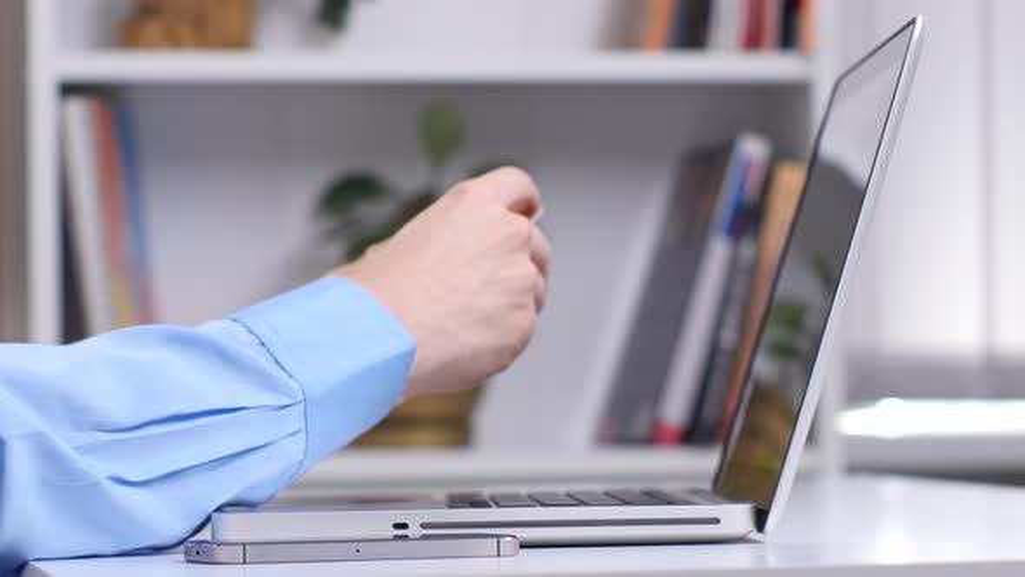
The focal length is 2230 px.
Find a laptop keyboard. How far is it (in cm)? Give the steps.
Location: (568, 499)
Edges: (445, 499), (697, 501)
Apparent span = sqrt((697 - 445)**2 + (501 - 499)**2) = 252 px
Real span ~ 10.7 cm
Distance = focal length * real span / apparent span = 2230 * 10.7 / 252 = 94.7 cm
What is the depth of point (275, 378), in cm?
96.0
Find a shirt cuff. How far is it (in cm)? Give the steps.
Location: (336, 357)
Edges: (301, 287), (369, 428)
Apparent span = sqrt((369 - 301)**2 + (428 - 287)**2) = 157 px
Real span ~ 6.9 cm
Distance = focal length * real span / apparent span = 2230 * 6.9 / 157 = 98.0 cm
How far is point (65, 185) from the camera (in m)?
1.72
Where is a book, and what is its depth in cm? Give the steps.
Location: (709, 287)
Edges: (664, 444), (754, 134)
Apparent span = sqrt((754 - 664)**2 + (444 - 134)**2) = 323 px
Real span ~ 25.3 cm
Distance = focal length * real span / apparent span = 2230 * 25.3 / 323 = 174.7 cm
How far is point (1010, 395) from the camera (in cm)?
198.4
